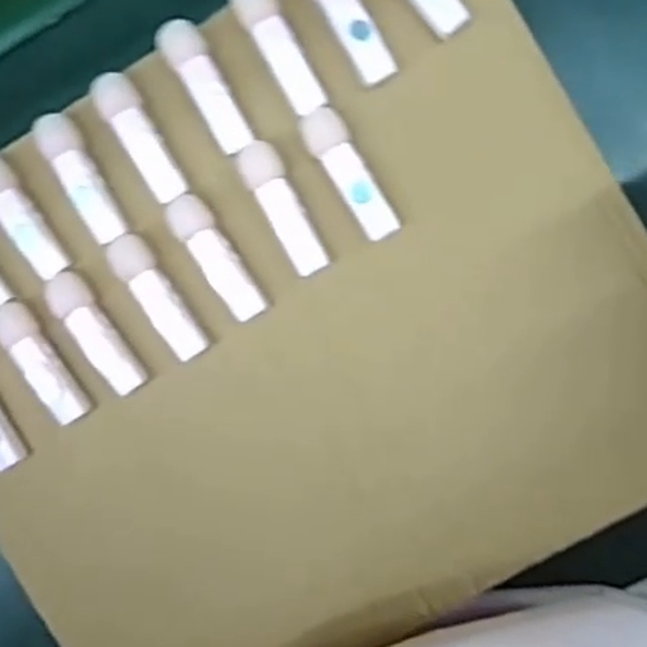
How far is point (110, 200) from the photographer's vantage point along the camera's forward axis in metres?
0.403

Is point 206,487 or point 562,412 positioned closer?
point 562,412

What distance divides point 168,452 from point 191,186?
0.431 feet

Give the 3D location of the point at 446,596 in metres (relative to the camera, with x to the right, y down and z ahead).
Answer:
(0.058, 0.128, 0.393)

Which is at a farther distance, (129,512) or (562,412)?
(129,512)

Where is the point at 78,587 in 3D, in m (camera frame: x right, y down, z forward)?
(-0.122, 0.132, 0.427)

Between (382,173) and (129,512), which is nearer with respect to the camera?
(382,173)

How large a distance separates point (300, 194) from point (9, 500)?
0.207 m

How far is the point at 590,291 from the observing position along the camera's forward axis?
377 mm

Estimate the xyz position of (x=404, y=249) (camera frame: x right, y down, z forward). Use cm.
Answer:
(3.8, -3.4, 38.8)

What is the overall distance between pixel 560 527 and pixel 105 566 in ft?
0.732

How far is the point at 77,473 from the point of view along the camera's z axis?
16.68 inches

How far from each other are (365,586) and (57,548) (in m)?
0.154

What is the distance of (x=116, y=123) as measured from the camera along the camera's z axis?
1.278 feet

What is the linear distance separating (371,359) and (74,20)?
25.3 cm

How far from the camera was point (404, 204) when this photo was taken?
0.386 metres

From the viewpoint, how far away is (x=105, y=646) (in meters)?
0.428

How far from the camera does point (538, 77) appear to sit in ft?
1.217

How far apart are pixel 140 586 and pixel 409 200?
232 millimetres

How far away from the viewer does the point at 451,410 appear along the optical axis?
391 millimetres

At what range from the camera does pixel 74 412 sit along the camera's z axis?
1.347ft
